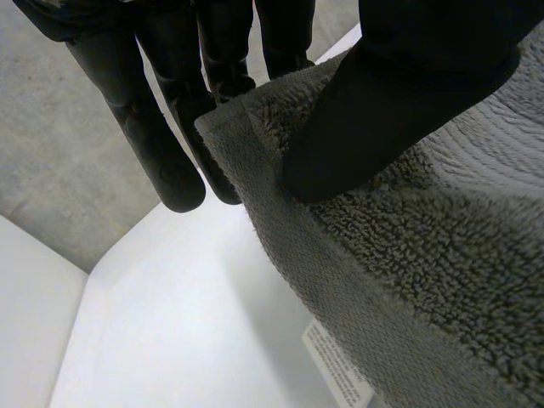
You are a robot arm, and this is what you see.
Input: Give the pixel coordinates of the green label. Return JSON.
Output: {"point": null}
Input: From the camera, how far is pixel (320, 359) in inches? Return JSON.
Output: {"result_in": 6.2}
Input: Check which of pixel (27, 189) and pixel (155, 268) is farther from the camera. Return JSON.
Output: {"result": "pixel (27, 189)"}
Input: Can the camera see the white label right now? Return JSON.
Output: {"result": true}
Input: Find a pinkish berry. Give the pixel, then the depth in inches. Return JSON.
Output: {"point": null, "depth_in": null}
